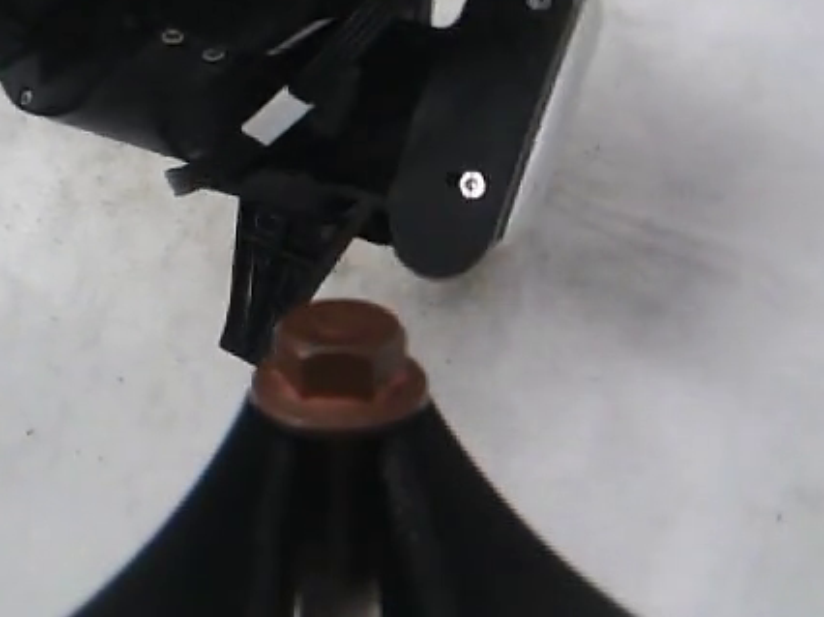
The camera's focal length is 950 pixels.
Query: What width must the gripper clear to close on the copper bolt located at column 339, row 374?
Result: 1.8 centimeters.
